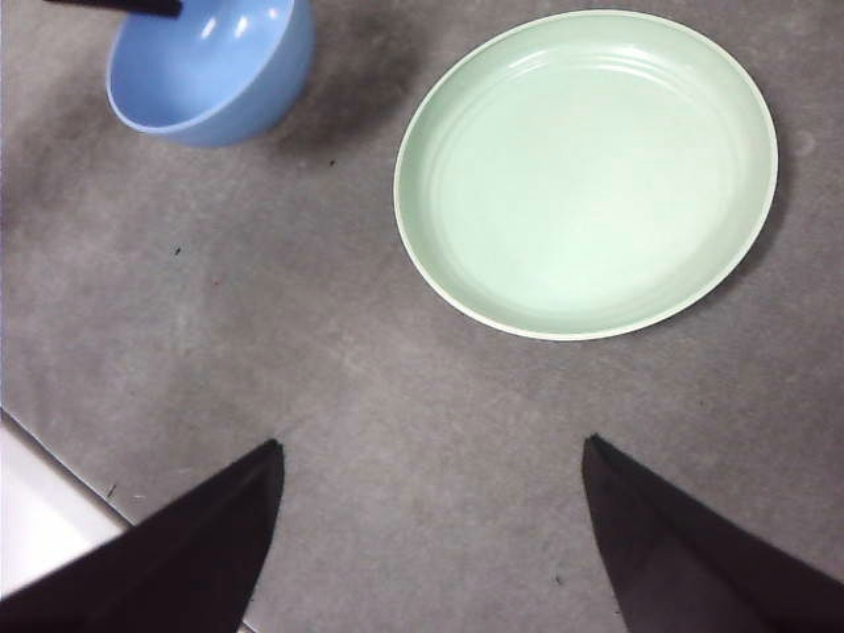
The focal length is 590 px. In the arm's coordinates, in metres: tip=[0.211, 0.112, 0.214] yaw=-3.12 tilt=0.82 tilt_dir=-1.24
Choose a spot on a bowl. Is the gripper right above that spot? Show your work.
Bowl: pixel (212, 65)
Going straight down, the gripper lands at: (551, 522)
Offset right in the picture ~ -0.215 m
Offset up in the picture ~ 0.310 m
Picture right, in the arm's axes = (cos(yaw), sin(yaw)) = (cos(-3.12), sin(-3.12)) = (-1.000, -0.022)
Picture up, in the arm's axes = (-sin(yaw), cos(yaw)) = (0.022, -1.000)
Move = offset right * picture right + offset up * picture up = -0.215 * (-1.000, -0.022) + 0.310 * (0.022, -1.000) = (0.222, -0.305) m
Target = tip + move = (0.211, 0.112) + (0.222, -0.305) = (0.433, -0.193) m
Distance to move = sqrt(0.222**2 + (-0.305)**2) = 0.377 m
Lined up (within 0.02 m)? 0.377 >= 0.02, so no
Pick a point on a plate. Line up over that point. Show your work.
Plate: pixel (587, 170)
Going straight down, the gripper lands at: (551, 522)
Offset right in the picture ~ 0.035 m
Offset up in the picture ~ 0.189 m
Picture right, in the arm's axes = (cos(yaw), sin(yaw)) = (cos(-3.12), sin(-3.12)) = (-1.000, -0.022)
Picture up, in the arm's axes = (-sin(yaw), cos(yaw)) = (0.022, -1.000)
Move = offset right * picture right + offset up * picture up = 0.035 * (-1.000, -0.022) + 0.189 * (0.022, -1.000) = (-0.031, -0.190) m
Target = tip + move = (0.211, 0.112) + (-0.031, -0.190) = (0.180, -0.078) m
Distance to move = sqrt((-0.031)**2 + (-0.190)**2) = 0.193 m
Lined up already (within 0.02 m)? 0.193 >= 0.02, so no
